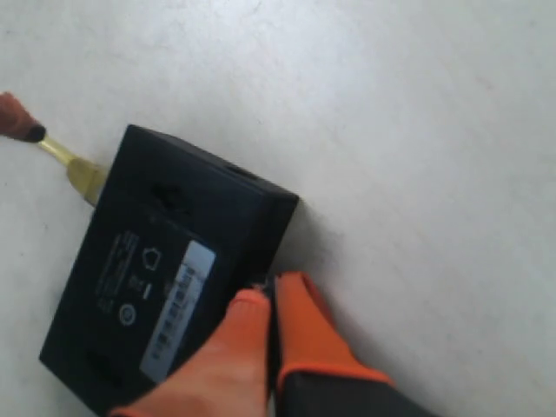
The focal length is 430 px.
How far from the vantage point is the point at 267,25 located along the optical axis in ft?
0.453

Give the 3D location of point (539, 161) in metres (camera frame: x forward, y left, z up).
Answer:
(0.105, -0.064, 0.008)

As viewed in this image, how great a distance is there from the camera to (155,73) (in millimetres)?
156

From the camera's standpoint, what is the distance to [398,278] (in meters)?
0.117

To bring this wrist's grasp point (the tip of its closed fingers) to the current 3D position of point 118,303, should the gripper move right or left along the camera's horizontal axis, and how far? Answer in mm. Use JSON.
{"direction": "left", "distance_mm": 41}

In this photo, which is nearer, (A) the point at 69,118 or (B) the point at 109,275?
(B) the point at 109,275

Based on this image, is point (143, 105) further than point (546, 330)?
Yes

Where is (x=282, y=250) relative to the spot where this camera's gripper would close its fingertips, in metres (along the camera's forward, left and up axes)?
(0.010, -0.002, 0.014)

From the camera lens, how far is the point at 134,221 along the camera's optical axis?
111 mm

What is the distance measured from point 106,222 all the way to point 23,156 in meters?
0.088

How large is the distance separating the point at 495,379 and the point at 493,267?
2.7 cm

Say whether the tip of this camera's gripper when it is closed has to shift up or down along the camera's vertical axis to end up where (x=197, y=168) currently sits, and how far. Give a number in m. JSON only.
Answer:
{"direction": "up", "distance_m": 0.038}

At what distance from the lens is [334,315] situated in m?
0.124

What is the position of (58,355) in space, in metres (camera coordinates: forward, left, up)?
(0.121, 0.061, -0.046)

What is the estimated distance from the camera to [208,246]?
0.101 m

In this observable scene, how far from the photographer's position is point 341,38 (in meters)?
0.127

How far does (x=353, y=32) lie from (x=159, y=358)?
0.103 metres

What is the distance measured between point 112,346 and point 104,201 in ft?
0.125

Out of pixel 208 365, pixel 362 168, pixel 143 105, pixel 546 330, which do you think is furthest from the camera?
pixel 143 105

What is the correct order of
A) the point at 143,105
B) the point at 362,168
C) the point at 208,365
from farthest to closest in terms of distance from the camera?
1. the point at 143,105
2. the point at 362,168
3. the point at 208,365

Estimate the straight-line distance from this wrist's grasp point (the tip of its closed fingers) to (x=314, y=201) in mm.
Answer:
32

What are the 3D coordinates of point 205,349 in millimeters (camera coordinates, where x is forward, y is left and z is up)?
(78, 13, -29)

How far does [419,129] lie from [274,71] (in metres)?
0.048

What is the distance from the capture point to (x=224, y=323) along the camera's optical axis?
0.290ft

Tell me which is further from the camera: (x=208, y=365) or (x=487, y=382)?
(x=487, y=382)

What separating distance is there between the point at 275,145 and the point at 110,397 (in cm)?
8.3

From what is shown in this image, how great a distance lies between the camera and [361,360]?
0.119m
